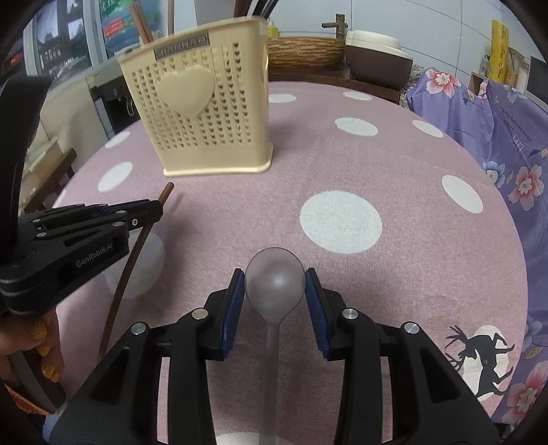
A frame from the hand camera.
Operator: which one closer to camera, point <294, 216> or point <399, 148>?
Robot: Point <294, 216>.
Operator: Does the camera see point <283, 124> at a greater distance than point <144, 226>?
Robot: Yes.
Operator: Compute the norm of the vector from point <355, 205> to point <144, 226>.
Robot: 0.183 m.
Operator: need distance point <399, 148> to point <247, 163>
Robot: 0.212 m.
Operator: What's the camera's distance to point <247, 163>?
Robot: 0.212 m.
